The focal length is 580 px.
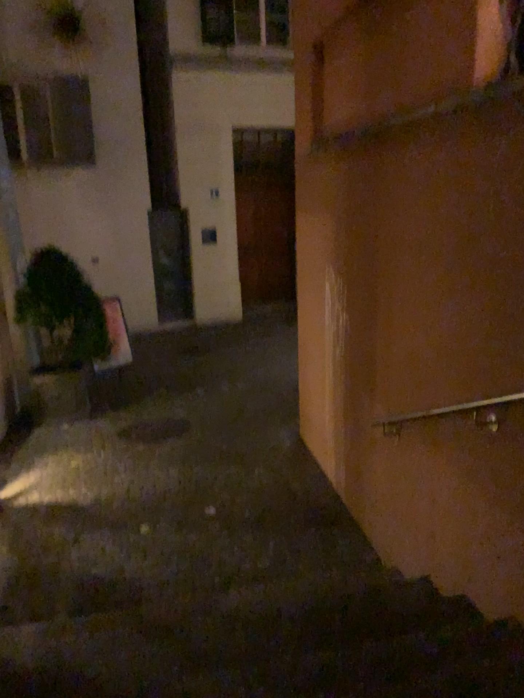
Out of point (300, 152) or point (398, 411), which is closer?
point (398, 411)

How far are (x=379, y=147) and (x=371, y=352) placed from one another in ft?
3.62

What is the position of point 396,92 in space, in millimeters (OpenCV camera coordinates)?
(683, -1261, 2949)

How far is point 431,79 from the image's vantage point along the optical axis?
261 centimetres

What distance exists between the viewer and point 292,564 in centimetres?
343

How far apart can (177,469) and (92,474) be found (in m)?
0.69

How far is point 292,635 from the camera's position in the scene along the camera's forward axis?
2.30 metres

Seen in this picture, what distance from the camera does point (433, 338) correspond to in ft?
8.38

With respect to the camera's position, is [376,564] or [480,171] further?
[376,564]

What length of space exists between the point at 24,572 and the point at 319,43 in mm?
4020

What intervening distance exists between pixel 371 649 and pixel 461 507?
68cm

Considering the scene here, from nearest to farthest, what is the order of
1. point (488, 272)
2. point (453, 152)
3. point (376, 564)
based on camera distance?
point (488, 272), point (453, 152), point (376, 564)

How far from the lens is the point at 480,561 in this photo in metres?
2.28

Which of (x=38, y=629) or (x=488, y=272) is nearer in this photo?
(x=488, y=272)

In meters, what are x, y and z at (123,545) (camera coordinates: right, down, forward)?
(-0.89, 1.32, 3.77)

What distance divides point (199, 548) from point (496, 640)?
7.07 ft

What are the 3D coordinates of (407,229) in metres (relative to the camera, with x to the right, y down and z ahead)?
(0.69, -0.53, 2.74)

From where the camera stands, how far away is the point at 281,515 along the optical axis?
13.4ft

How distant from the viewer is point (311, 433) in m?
4.75

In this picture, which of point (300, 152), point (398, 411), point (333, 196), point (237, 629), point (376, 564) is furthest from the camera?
point (300, 152)

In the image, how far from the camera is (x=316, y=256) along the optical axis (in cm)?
420

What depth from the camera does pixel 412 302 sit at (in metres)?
2.75

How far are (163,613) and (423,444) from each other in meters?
1.47
